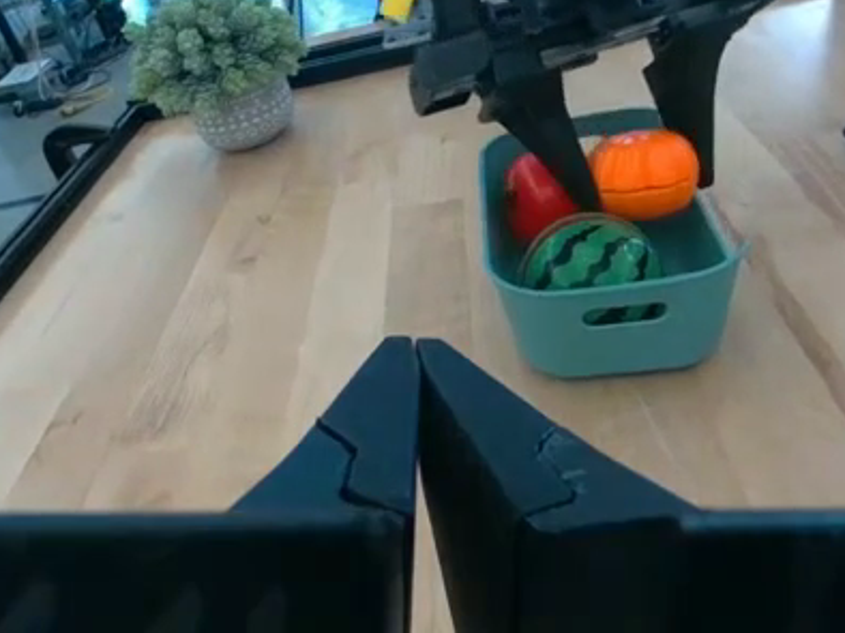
How much jaw opening does the orange ball seen at (x=642, y=162) require in cm? Answer in JSON.
Answer:
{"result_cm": 4.5}
